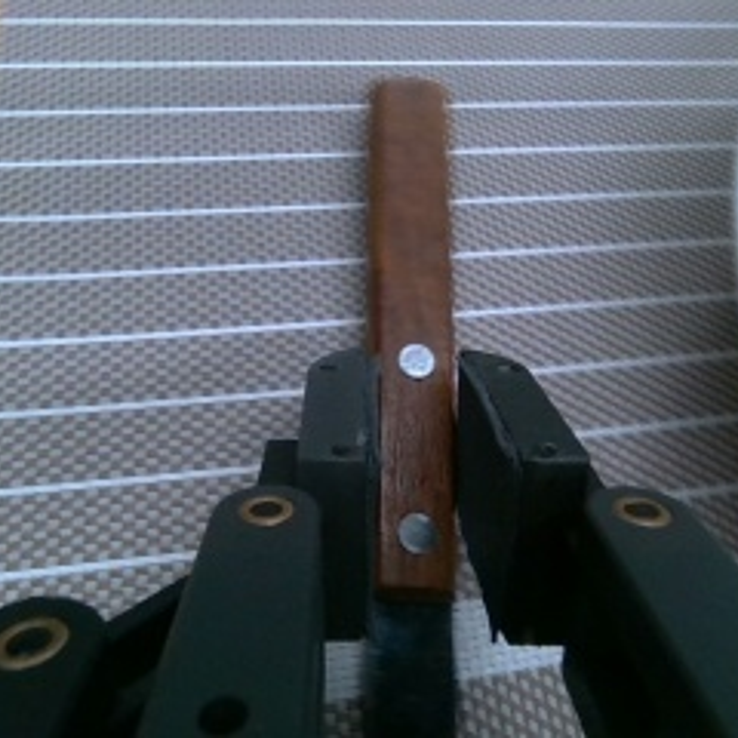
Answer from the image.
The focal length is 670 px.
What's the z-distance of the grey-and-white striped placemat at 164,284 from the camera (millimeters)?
Approximately 122 mm.
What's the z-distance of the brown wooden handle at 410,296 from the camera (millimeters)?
Approximately 102 mm.
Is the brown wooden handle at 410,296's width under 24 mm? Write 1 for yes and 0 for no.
1
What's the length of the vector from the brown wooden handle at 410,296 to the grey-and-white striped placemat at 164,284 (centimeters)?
Approximately 4.8 cm.
